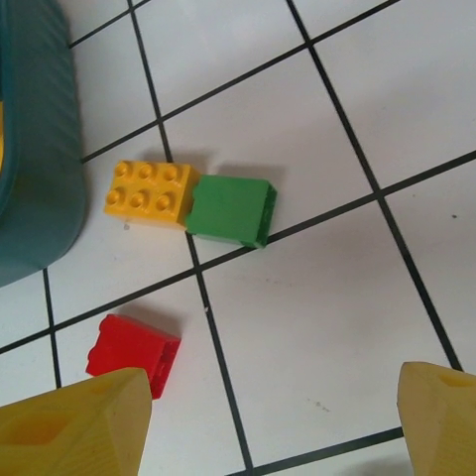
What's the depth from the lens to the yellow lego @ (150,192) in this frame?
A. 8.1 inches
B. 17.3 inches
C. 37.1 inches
A. 8.1 inches
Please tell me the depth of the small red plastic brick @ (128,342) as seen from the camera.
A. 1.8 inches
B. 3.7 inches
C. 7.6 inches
C. 7.6 inches
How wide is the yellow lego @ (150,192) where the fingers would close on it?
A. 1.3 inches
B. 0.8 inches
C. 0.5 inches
A. 1.3 inches
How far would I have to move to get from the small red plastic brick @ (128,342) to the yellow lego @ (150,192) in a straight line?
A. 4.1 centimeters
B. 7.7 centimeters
B. 7.7 centimeters
